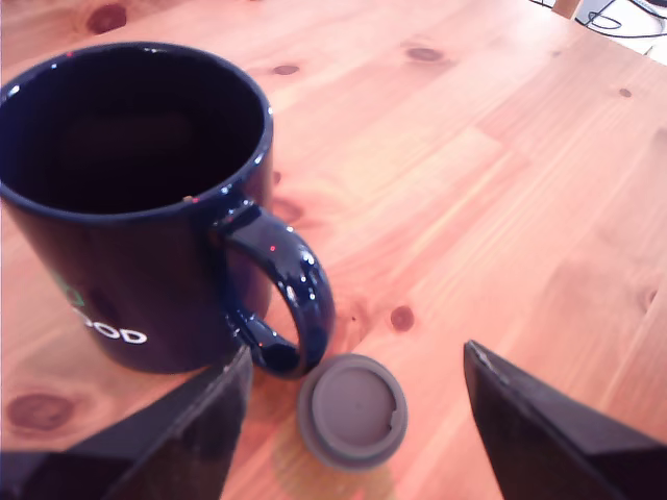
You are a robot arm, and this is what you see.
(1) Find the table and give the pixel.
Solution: x=499, y=156
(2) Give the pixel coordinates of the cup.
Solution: x=126, y=188
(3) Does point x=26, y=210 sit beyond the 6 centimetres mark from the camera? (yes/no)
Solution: Yes.
